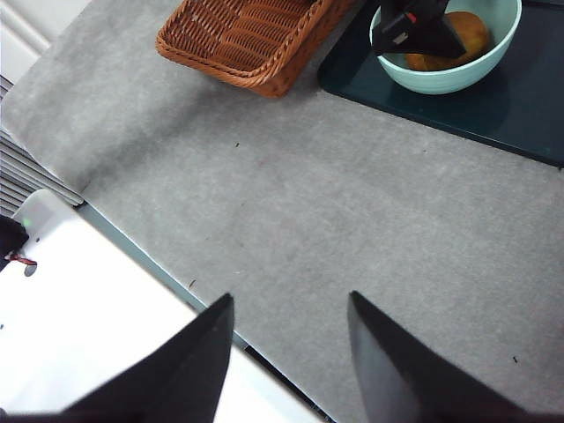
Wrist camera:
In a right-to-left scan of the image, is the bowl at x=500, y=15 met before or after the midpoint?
Before
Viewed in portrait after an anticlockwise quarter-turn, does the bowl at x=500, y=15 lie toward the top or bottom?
Top
